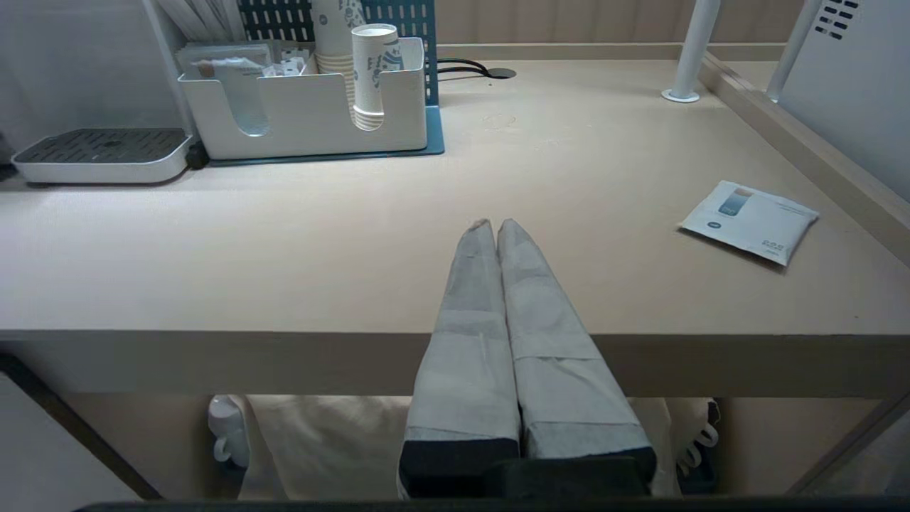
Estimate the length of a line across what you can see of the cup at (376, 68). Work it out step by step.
Real span ≈ 5.8 cm
Endpoints: (354, 70), (403, 67)
Span in the image = √((403 - 354)² + (70 - 67)²) = 49 px
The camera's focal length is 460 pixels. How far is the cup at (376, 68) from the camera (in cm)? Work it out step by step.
Depth = focal length × real span / span in the image = 460 × 5.8 / 49 = 54.4 cm
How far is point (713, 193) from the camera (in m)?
0.514
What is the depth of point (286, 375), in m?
0.414
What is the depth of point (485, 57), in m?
0.886
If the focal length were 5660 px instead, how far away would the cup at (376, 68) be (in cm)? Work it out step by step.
Depth = focal length × real span / span in the image = 5660 × 5.8 / 49 = 670.0 cm
